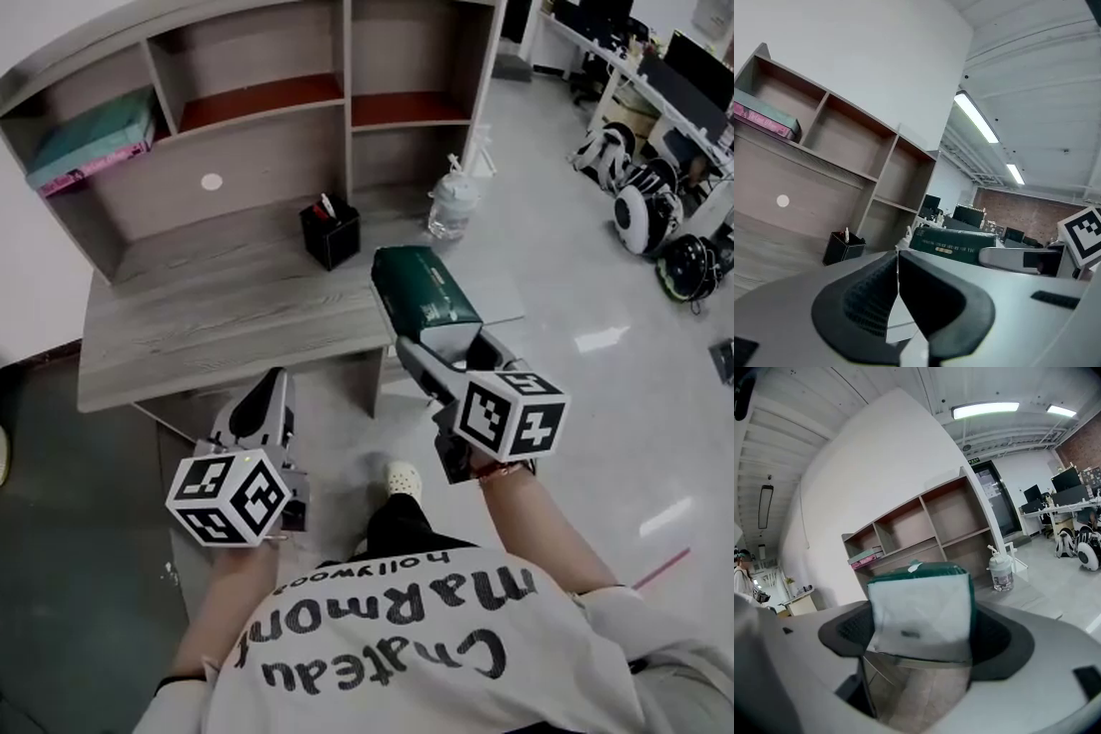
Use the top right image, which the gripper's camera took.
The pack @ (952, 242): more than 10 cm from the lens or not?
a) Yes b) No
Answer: a
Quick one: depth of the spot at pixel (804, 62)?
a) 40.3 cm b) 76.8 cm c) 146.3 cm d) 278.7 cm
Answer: a
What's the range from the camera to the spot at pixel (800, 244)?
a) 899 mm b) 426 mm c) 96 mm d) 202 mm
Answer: b
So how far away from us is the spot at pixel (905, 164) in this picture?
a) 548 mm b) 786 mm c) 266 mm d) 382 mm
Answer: b
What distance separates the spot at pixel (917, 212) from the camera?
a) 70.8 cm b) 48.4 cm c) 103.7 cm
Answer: a
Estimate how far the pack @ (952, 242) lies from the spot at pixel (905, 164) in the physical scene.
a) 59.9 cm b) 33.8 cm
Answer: a
